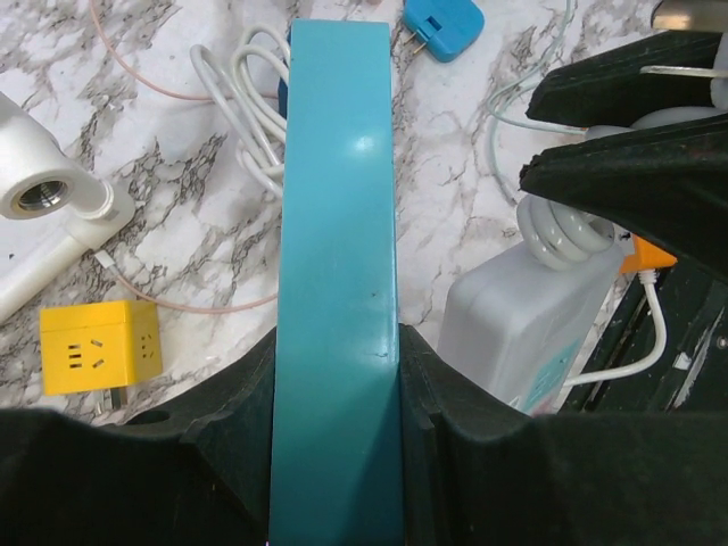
Q1. What's the distance to the surface at column 639, row 174 from the camera position?
(A) 7.2 cm
(B) 10.9 cm
A1. B

Q2. What's the distance to the surface at column 366, row 315 from the camera position?
(A) 107.0 cm
(B) 23.7 cm
(C) 11.2 cm
(D) 50.4 cm
A2. C

Q3. What's the distance to the surface at column 358, row 309 from the camera position?
(A) 15.8 cm
(B) 8.0 cm
(C) 22.2 cm
(D) 11.2 cm
A3. D

